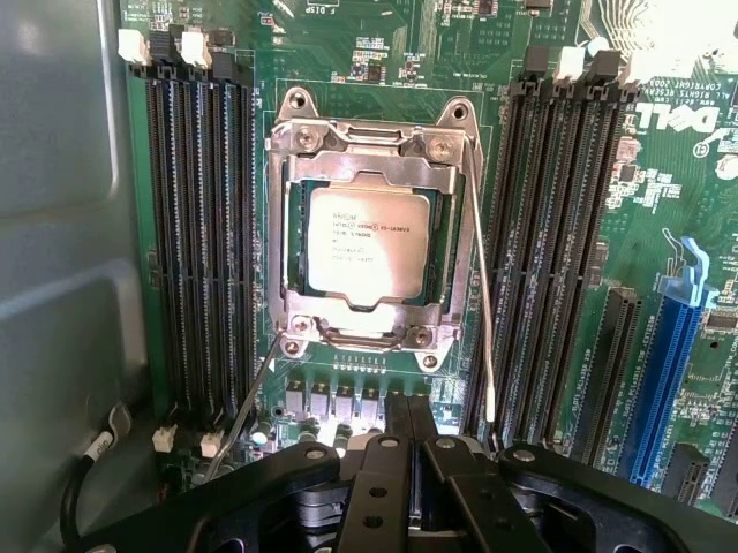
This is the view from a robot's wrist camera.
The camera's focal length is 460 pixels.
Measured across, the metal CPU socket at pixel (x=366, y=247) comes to 0.043 metres.
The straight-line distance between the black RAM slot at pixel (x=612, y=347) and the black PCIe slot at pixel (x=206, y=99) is 0.169 metres.
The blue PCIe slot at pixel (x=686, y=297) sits 0.152 metres from the camera.
